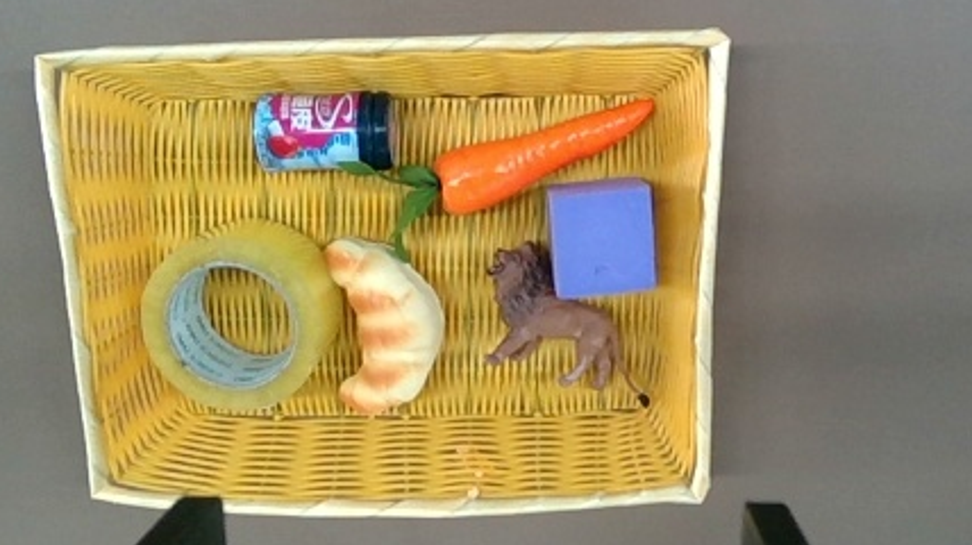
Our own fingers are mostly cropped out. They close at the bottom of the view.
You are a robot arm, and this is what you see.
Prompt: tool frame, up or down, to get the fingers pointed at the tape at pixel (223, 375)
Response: In gripper coordinates, the vertical direction toward the tape at pixel (223, 375) is down.

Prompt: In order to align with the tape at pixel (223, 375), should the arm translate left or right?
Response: From what I can see, left.

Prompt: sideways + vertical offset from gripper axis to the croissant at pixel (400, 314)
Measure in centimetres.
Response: It's 7.7 cm to the left and 5.2 cm down in the gripper's frame.

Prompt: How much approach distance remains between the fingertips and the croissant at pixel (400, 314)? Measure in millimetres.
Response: That'd be 372 mm.

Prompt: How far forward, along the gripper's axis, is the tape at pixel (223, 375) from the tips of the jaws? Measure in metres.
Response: Approximately 0.377 m.

